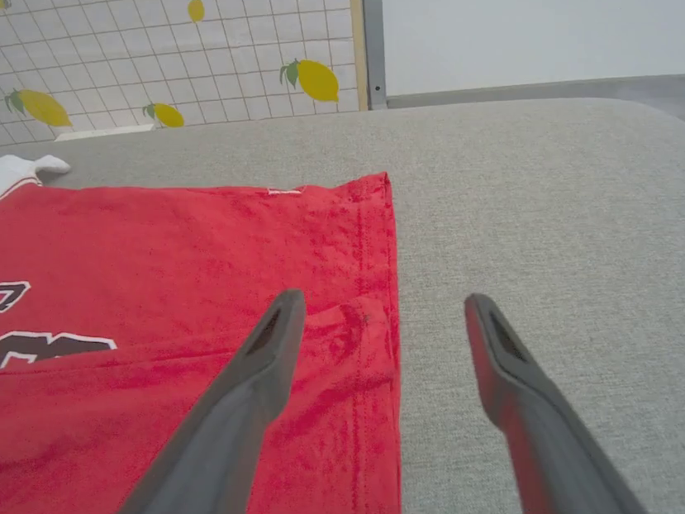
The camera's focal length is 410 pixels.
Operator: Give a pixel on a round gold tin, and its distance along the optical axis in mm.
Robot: There isn't a round gold tin in this view.
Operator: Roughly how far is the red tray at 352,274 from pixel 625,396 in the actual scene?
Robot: The camera can't see the red tray from here.
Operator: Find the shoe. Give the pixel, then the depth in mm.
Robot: I don't see any shoe in this image.
Operator: Is the hem at 375,299 out past 300 millimetres from the camera? Write 1 for yes and 0 for no.
Robot: 0
Operator: Locate a lemon-patterned tiled wall and estimate the distance from the camera (mm).
Robot: 90,45, 813 millimetres
